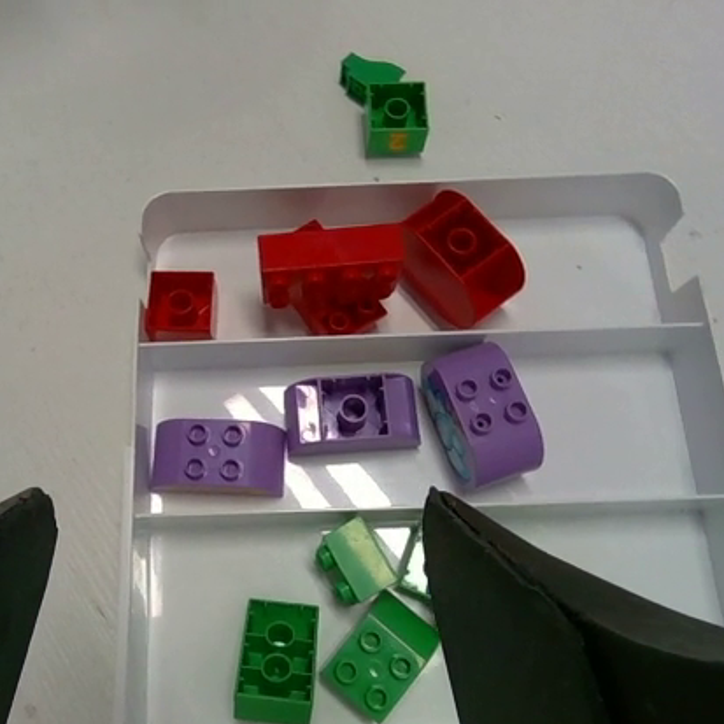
How much is the width of the green lego at (279,631)? Answer in a sentence.
=> The span of the green lego at (279,631) from edge to edge is 3.2 cm.
Please estimate the real-world length of the green lego at (279,631), taking its longest visible dimension. Answer in a sentence.
=> In the real world, the longest dimension of the green lego at (279,631) is about 5.1 cm.
Any idea how far the tray at (638,495) is from the green brick at (354,561)? Answer in a sentence.
=> The tray at (638,495) and the green brick at (354,561) are 14.5 cm apart.
